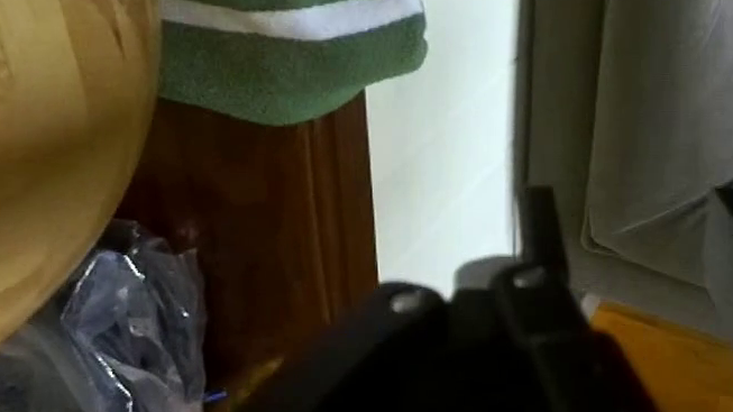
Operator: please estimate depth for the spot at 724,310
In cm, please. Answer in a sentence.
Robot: The spot at 724,310 lies at roughly 15.3 cm from the camera.
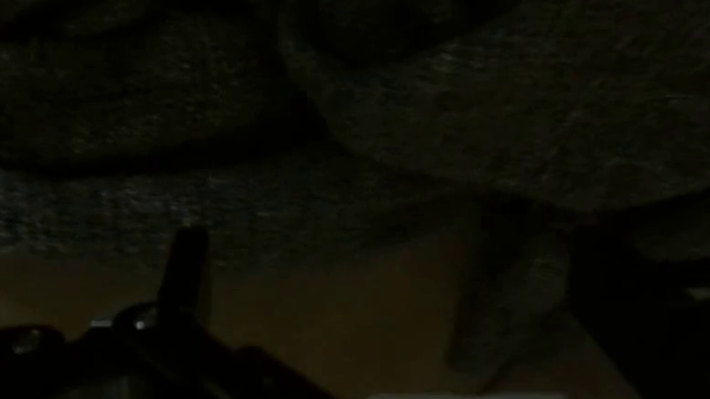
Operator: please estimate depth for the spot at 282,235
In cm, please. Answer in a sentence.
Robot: The spot at 282,235 lies at roughly 31.4 cm from the camera.
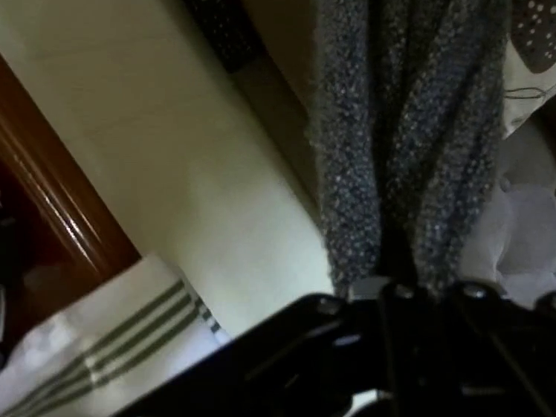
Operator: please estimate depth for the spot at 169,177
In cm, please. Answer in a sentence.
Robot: The spot at 169,177 lies at roughly 55.9 cm from the camera.
